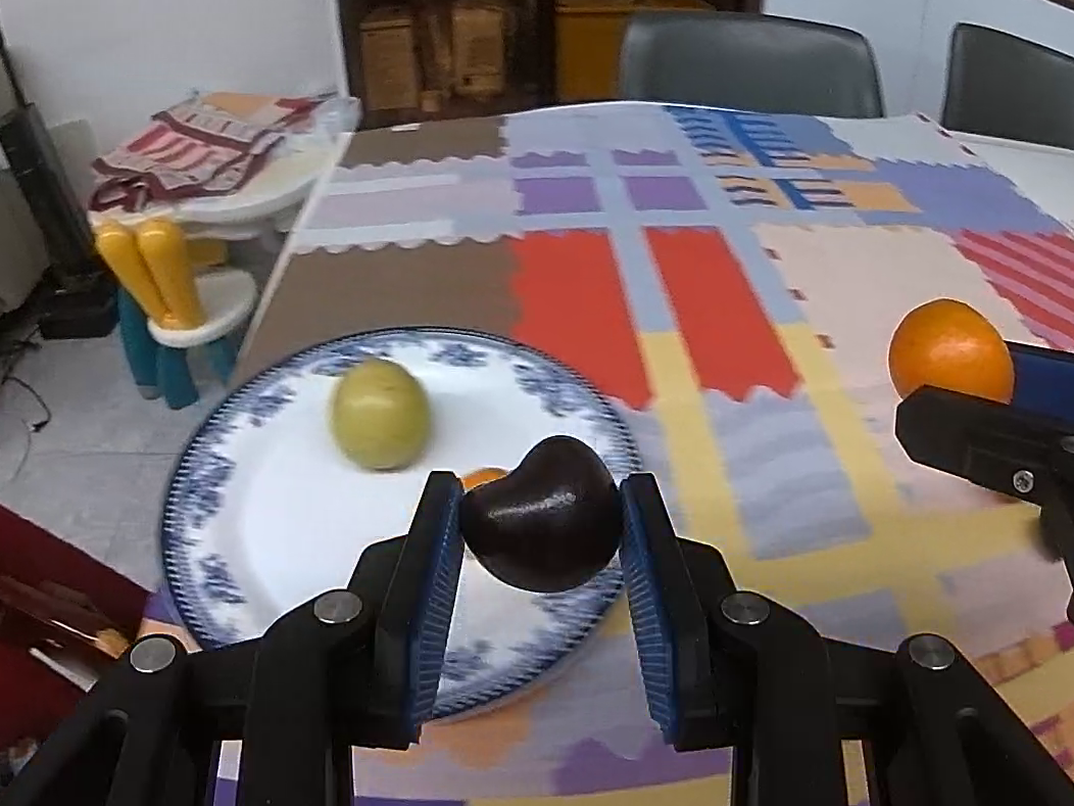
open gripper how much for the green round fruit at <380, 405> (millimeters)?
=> 44 mm
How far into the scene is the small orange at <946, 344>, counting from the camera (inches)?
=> 5.1 in
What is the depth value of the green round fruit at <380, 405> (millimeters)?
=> 262 mm
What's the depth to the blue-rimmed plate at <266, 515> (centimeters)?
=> 25.6 cm
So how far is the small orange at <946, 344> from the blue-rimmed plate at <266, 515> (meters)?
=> 0.267 m
